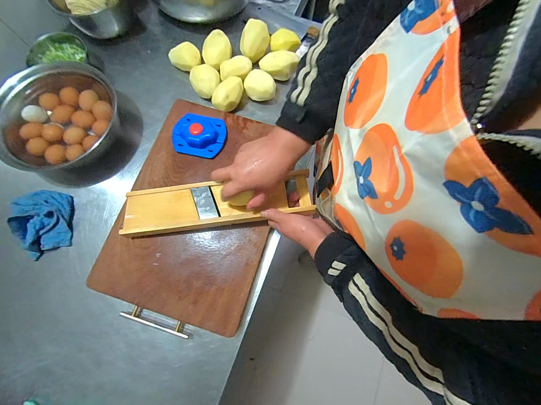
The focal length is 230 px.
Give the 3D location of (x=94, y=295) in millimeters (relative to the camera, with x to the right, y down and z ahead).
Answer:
(-386, 204, 504)

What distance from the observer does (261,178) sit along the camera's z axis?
14.64 inches

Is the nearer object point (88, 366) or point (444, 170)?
point (444, 170)

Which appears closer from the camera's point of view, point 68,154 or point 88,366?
point 88,366

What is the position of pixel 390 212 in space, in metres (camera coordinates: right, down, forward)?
(0.102, 0.009, 0.195)

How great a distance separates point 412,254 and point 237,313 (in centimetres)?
37.5

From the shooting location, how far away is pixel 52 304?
0.494 metres

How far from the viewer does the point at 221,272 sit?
1.605ft

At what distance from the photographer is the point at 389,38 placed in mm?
196

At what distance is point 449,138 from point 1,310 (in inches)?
31.69

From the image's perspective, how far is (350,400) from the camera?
137.4cm

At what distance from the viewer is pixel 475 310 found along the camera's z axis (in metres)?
0.165

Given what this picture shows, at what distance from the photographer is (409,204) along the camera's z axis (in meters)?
0.179

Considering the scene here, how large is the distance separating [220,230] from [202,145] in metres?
0.205

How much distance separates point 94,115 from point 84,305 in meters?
0.429

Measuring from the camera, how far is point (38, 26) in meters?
0.572

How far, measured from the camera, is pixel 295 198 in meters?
0.473

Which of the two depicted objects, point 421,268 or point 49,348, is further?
point 49,348

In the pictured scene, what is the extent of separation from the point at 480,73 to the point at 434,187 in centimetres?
7.8

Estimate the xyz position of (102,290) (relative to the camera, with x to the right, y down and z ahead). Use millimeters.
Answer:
(-346, 181, 474)

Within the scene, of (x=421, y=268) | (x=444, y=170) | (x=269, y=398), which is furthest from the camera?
(x=269, y=398)

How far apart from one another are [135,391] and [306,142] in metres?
0.581

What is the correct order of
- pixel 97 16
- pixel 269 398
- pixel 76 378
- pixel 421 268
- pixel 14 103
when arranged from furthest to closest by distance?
1. pixel 269 398
2. pixel 97 16
3. pixel 14 103
4. pixel 76 378
5. pixel 421 268
